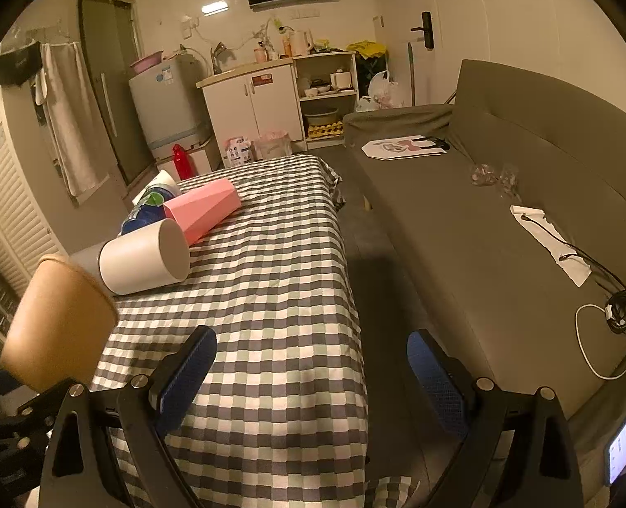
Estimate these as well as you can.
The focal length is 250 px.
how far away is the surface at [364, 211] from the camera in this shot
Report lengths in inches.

about 49.1 inches

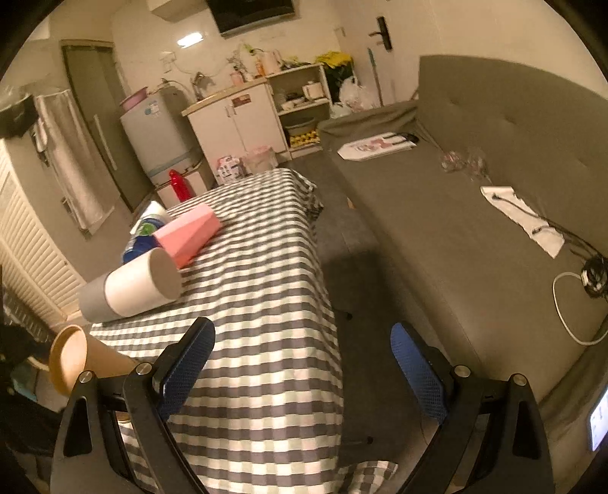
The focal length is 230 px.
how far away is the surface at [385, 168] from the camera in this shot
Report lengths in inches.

about 31.2 inches

